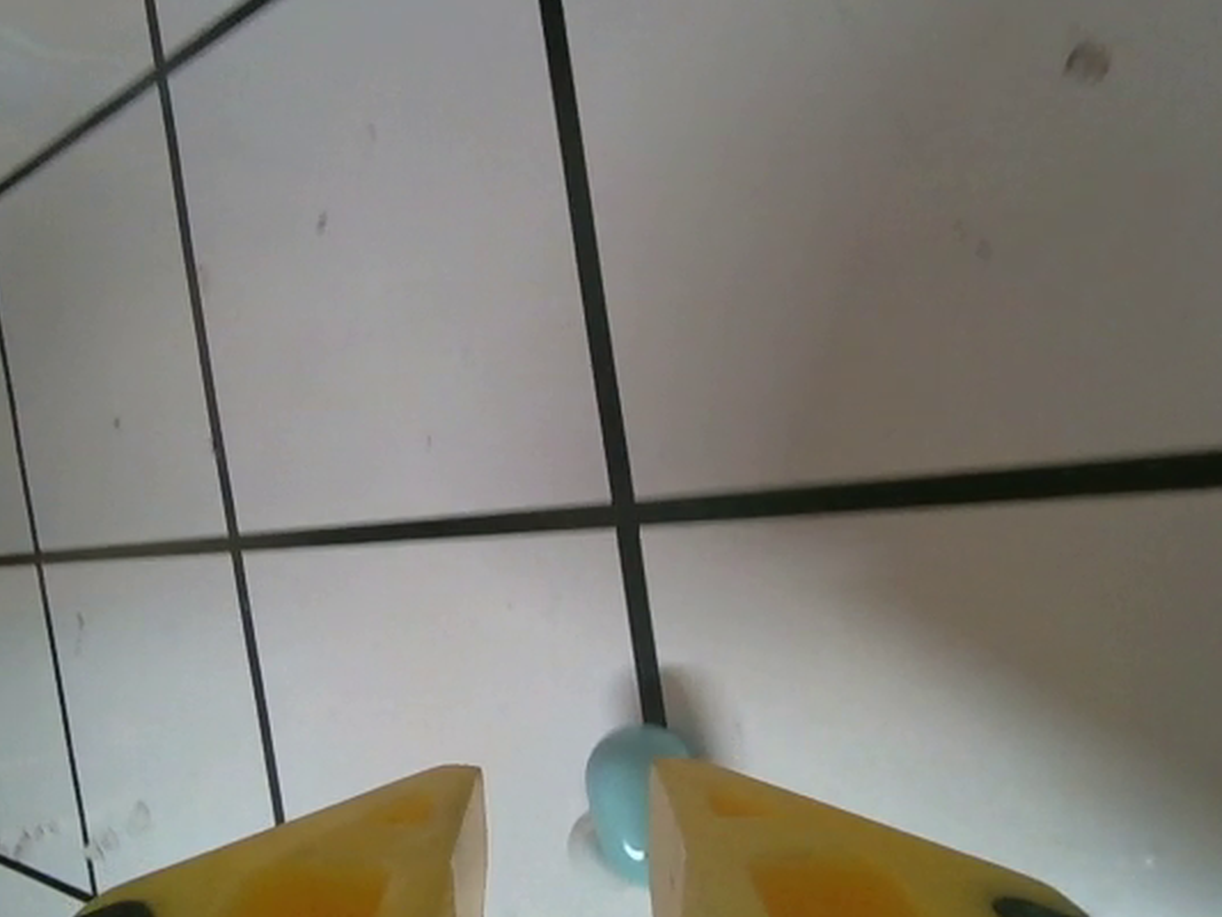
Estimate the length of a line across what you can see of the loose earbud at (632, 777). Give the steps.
True size ≈ 2.1 cm
Endpoints: (603, 862), (652, 724)
Size in the image = √((652 − 603)² + (862 − 724)²) = 146 px
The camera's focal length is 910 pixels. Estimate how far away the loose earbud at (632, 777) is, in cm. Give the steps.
Distance = focal length × true size ÷ size in the image = 910 × 2.1 ÷ 146 = 13.1 cm
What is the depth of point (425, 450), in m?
0.15
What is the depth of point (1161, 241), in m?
0.09
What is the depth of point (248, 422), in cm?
18.3
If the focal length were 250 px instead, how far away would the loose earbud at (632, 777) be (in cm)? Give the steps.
Distance = focal length × true size ÷ size in the image = 250 × 2.1 ÷ 146 = 3.6 cm
